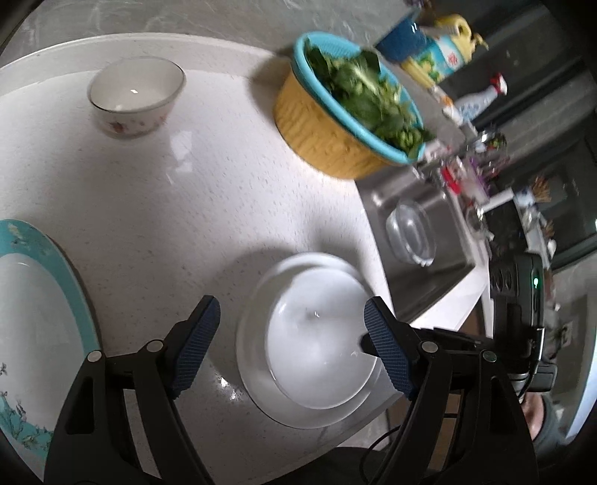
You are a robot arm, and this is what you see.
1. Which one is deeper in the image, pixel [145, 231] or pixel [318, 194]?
pixel [318, 194]
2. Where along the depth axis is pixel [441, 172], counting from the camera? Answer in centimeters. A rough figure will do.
68
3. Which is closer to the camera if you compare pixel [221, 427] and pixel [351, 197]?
pixel [221, 427]
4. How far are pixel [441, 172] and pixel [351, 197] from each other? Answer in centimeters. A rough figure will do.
63
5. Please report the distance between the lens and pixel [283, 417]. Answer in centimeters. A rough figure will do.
15
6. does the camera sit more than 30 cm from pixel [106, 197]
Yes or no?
No.
